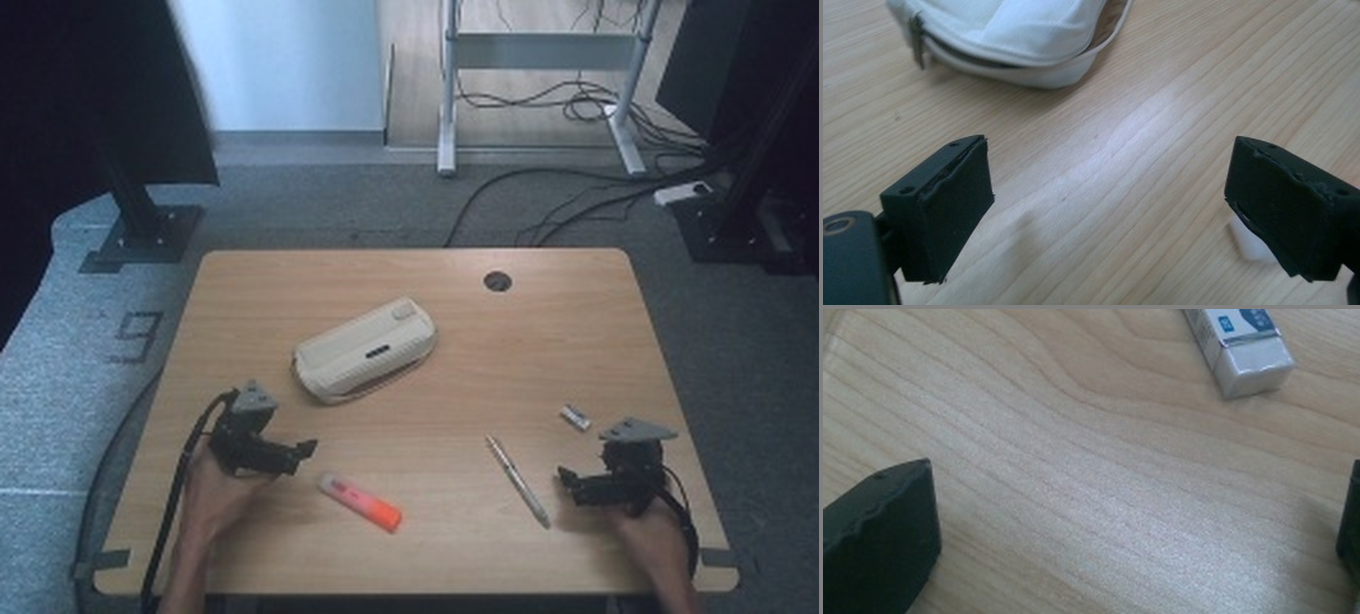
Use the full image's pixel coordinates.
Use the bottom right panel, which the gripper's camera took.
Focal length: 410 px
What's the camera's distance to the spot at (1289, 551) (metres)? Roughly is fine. 0.10 m
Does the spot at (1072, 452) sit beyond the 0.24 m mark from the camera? no
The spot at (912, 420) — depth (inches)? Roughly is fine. 4 in
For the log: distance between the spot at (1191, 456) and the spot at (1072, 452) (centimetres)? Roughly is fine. 3 cm
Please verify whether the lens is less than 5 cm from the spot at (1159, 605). no
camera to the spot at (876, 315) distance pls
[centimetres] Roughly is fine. 13 cm
